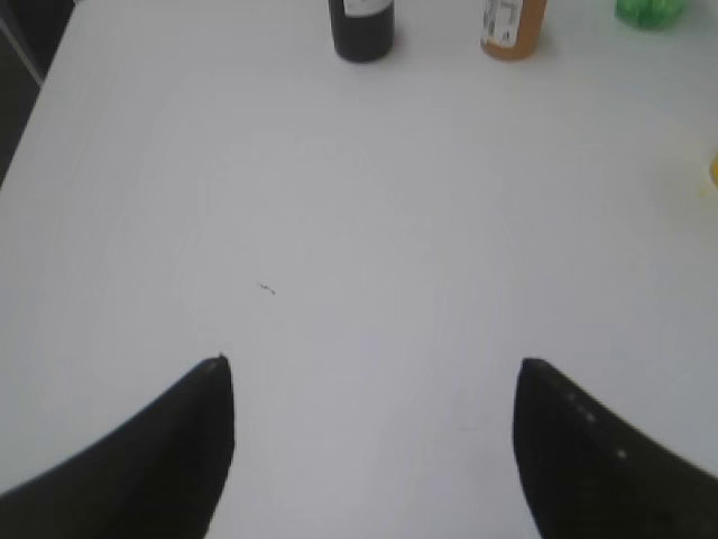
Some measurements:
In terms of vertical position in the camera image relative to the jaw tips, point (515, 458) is further down.
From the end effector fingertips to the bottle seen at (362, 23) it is 17.4 inches.
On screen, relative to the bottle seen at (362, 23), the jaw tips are lower.
